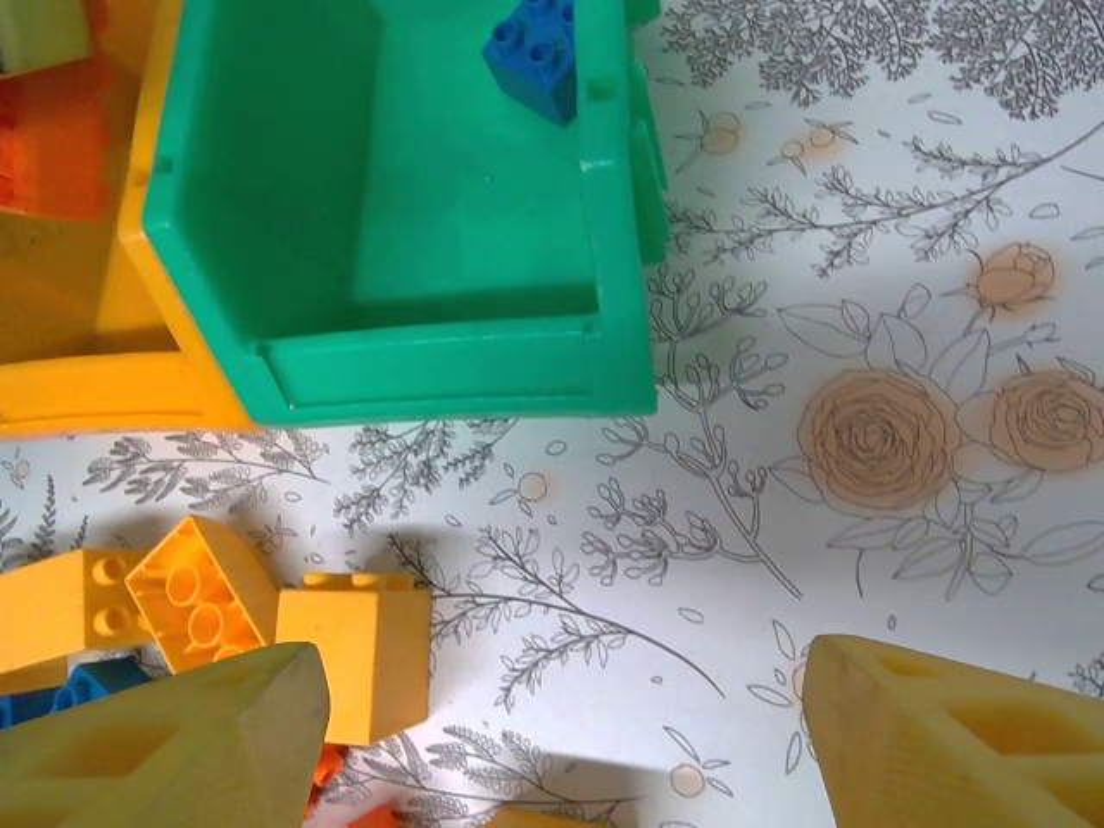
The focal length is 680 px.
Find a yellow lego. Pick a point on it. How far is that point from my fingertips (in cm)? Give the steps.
Where the fingertips would meet: at (565, 670), depth ≈ 9.3 cm
Yellow lego: at (366, 621), depth ≈ 17.7 cm
Ahead = object depth - fingertip depth = 17.7 - 9.3 = 8.4 cm
Right of the fingertips ≈ -5.2 cm
Down from the fingertips ≈ 1.9 cm
Straight-line distance = sqrt(ahead^2 + right^2 + down^2) = sqrt(8.4^2 + (-5.2)^2 + 1.9^2) = 10.1 cm
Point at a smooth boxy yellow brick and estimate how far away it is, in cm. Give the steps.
Position in the image: (66, 604)
Edge pixels: (59, 556), (79, 650)
Size in the image = sqrt((79 - 59)^2 + (650 - 556)^2) = 96 px
Real size ≈ 3.1 cm
Distance = focal length * real size / size in the image = 680 * 3.1 / 96 = 22.0 cm
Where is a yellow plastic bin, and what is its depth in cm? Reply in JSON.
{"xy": [94, 323], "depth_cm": 26.9}
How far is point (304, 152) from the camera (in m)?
0.211
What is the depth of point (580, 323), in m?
0.163
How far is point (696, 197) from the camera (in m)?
0.210
